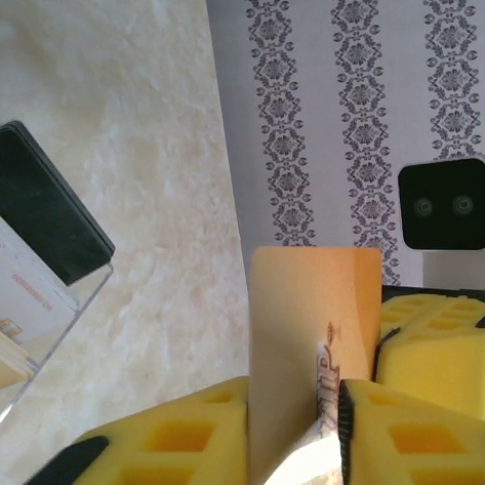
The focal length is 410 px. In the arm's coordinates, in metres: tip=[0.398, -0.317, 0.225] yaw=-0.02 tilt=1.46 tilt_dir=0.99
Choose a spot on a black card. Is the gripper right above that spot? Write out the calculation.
Black card: at (42, 205)
Going straight down, the gripper lands: left of the picture
Gap right in the picture ~ 0.027 m
Gap up in the picture ~ 0.097 m
Picture right, in the arm's axes = (cos(yaw), sin(yaw)) = (cos(-0.02), sin(-0.02)) = (1.000, -0.020)
Picture up, in the arm's axes = (-sin(yaw), cos(yaw)) = (0.020, 1.000)
Move = gap right * picture right + gap up * picture up = 0.027 * (1.000, -0.020) + 0.097 * (0.020, 1.000) = (0.029, 0.096) m
Target = tip + move = (0.398, -0.317) + (0.029, 0.096) = (0.427, -0.221) m
Length of the move = sqrt(0.029**2 + 0.096**2) = 0.100 m
Lined up (within 0.02 m)? 0.100 >= 0.02, so no
